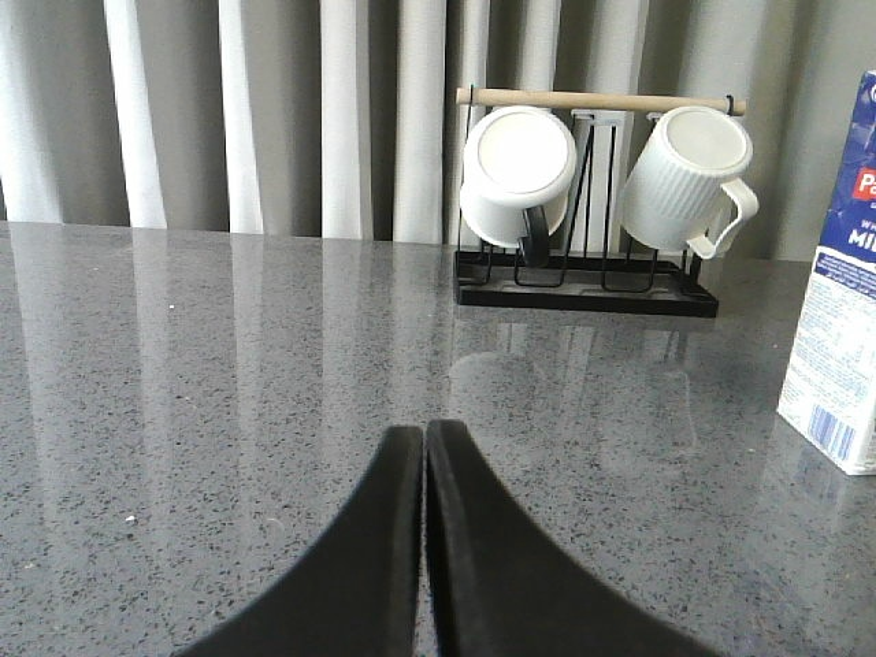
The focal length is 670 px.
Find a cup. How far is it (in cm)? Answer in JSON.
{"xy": [694, 158], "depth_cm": 51.0}
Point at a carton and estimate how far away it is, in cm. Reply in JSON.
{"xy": [828, 390], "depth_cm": 37.1}
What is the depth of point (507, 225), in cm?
54.2
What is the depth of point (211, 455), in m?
0.35
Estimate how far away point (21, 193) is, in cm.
78.0
